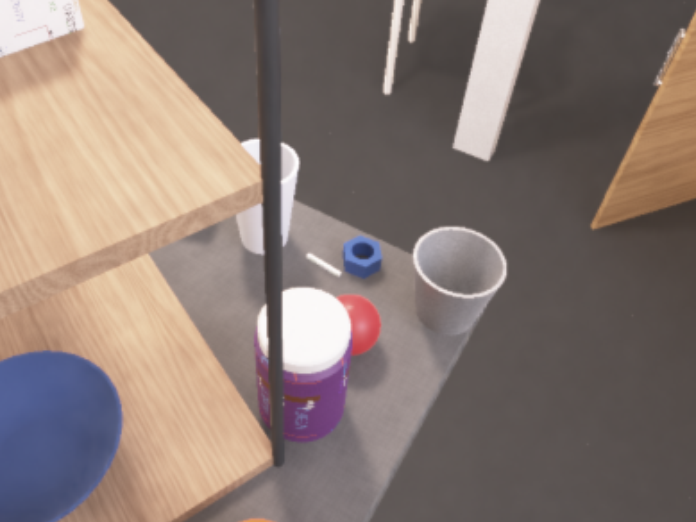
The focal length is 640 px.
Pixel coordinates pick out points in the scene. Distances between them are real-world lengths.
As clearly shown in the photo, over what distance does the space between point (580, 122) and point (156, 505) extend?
2.06m

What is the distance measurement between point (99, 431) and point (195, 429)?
7.9cm

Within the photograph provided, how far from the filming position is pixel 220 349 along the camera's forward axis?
620 millimetres

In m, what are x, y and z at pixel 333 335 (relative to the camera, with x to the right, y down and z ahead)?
(-0.012, 0.055, 0.489)

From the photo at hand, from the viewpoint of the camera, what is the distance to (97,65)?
35.8cm

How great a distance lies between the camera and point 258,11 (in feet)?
0.77

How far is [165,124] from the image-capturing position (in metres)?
0.33

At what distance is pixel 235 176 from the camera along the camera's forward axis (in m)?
0.30

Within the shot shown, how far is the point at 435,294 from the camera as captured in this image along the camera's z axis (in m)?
0.59

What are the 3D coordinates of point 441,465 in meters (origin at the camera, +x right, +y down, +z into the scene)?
(0.191, 0.426, 1.403)

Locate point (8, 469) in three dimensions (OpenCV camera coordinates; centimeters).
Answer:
(-27.5, 16.8, 51.1)

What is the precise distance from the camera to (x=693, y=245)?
6.145 feet

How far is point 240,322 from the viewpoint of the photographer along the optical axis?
64.2 cm

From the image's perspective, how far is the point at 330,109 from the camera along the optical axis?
2.18 metres
